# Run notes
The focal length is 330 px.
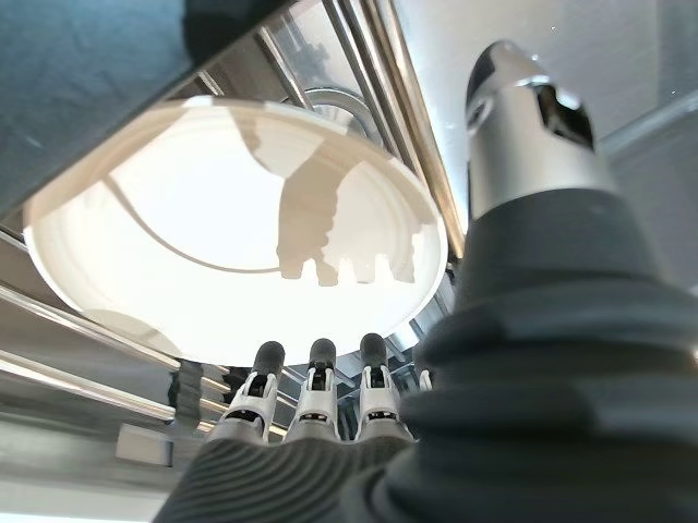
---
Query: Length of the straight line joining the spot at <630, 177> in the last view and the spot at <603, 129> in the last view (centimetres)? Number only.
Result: 7.1
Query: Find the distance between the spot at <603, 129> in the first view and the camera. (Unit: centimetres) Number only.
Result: 37.1
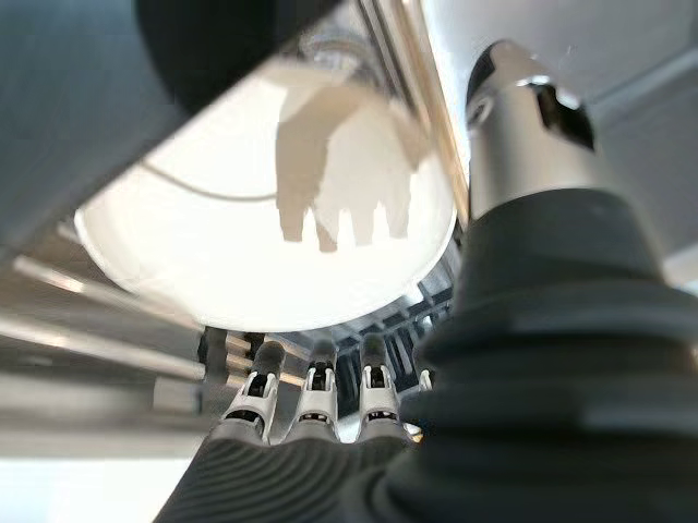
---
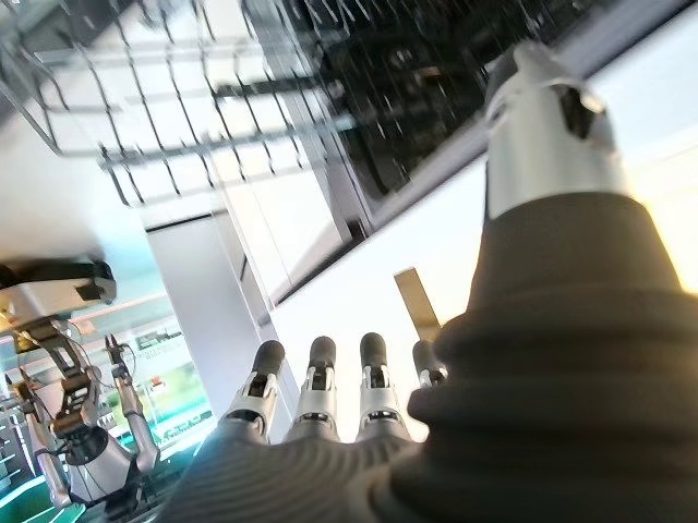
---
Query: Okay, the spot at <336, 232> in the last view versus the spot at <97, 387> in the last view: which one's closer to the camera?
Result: spot at <336, 232> in the last view
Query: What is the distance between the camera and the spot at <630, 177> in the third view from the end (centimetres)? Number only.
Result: 33.7
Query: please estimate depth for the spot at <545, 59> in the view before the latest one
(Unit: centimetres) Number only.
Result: 33.4
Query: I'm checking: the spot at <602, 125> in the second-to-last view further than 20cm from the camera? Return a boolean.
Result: True
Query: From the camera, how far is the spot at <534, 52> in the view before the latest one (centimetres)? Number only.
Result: 32.8
